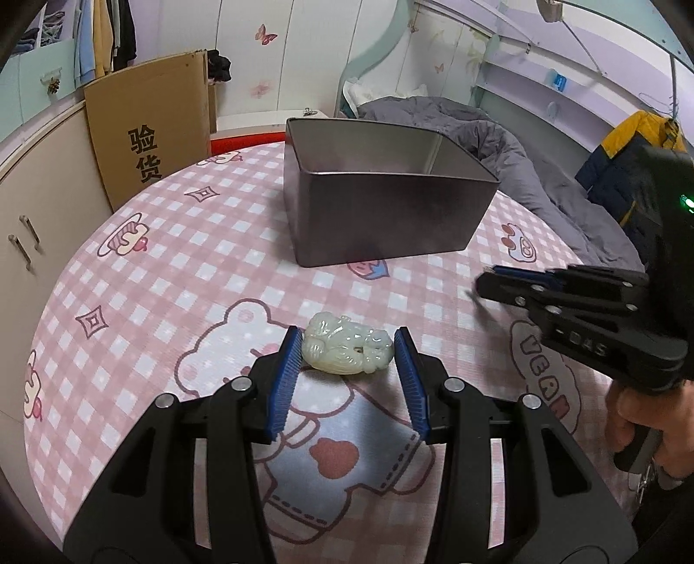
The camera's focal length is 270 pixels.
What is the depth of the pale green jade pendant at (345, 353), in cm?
12.5
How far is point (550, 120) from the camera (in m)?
1.164
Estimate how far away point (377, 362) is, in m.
0.116
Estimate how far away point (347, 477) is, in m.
0.091
